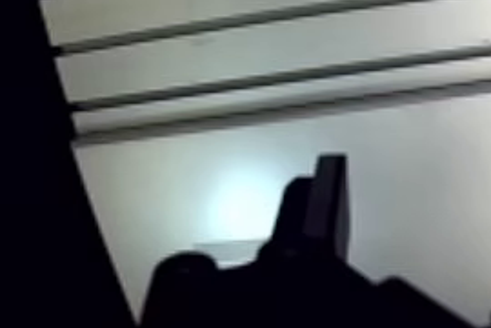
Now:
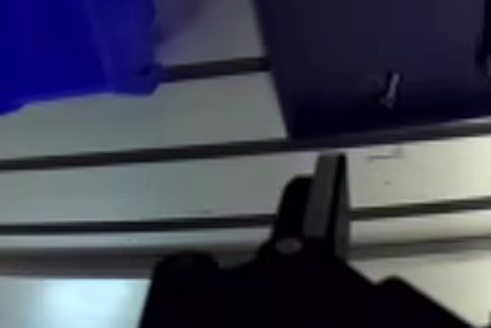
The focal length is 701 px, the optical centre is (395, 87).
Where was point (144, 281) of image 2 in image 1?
[428, 106]
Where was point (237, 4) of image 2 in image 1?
out of view
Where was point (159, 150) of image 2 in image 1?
out of view
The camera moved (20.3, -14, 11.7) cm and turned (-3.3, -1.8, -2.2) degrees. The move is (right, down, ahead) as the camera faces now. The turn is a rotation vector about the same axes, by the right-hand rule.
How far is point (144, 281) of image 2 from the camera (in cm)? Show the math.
Match in image 1: (428, 106)
Lens distortion: too large to triangulate
Depth: about 41.7 cm
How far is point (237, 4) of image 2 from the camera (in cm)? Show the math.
Match in image 1: out of view, so can't triangulate
Depth: about 35.7 cm
